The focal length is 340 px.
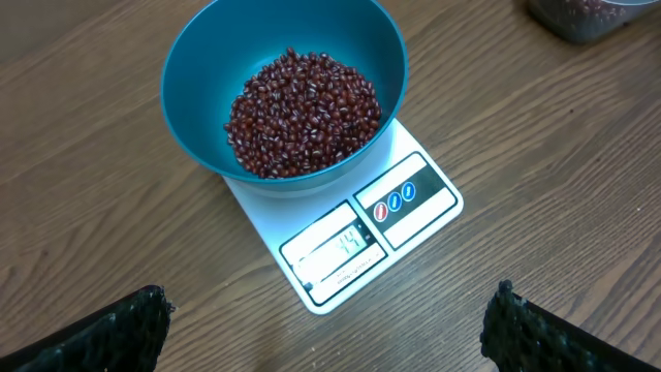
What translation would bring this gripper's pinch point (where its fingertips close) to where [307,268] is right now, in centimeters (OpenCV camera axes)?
(-1.8, 2.9, 16.5)

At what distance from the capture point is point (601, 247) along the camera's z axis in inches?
10.40

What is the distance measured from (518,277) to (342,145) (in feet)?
0.57

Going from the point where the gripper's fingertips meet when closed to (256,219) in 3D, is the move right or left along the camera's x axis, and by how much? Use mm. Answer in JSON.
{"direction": "left", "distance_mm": 60}

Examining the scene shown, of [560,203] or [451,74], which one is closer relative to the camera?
[560,203]

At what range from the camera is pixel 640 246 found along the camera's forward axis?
0.26 metres

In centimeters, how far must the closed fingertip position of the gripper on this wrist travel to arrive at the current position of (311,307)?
16.8

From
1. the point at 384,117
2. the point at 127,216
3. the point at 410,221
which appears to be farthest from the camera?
the point at 127,216

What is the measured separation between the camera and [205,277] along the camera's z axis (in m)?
0.28

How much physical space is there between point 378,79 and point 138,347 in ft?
0.78

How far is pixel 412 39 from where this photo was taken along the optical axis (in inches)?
13.78

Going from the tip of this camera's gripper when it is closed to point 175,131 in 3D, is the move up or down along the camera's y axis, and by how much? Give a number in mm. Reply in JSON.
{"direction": "up", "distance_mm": 69}

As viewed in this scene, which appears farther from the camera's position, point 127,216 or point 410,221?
point 127,216

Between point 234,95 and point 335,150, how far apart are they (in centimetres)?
10.7

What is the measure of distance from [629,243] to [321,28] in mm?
304

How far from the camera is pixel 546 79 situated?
32.0 centimetres

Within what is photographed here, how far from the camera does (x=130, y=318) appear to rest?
0.08 m

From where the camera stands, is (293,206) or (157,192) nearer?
(293,206)

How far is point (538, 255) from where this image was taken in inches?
10.48

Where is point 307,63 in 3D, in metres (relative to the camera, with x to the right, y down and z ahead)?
(-0.021, -0.107, 0.290)

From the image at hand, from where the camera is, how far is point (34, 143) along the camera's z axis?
0.35 meters

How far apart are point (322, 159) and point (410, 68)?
0.515ft

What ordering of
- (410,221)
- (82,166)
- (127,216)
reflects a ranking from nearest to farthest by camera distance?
(410,221)
(127,216)
(82,166)

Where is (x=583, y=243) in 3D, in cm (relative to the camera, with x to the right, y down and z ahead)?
(20.2, 4.5, 26.7)

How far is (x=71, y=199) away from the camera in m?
0.32

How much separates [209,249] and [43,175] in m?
0.20

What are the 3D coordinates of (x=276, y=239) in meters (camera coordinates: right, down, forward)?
(-0.044, 0.042, 0.268)
